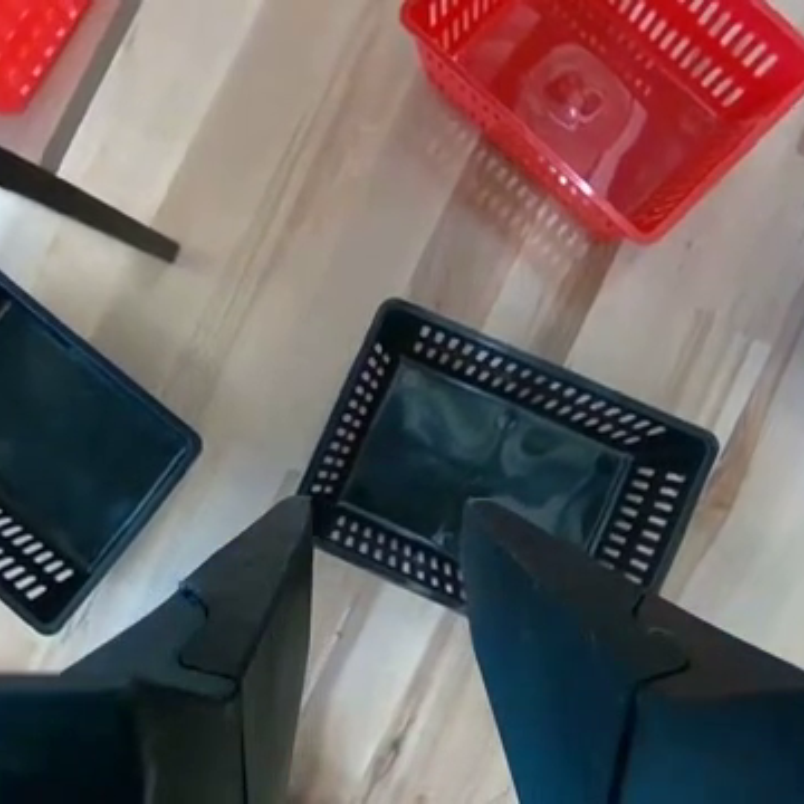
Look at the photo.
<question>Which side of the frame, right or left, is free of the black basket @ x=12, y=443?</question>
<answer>right</answer>
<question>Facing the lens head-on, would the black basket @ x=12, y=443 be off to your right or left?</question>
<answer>right</answer>
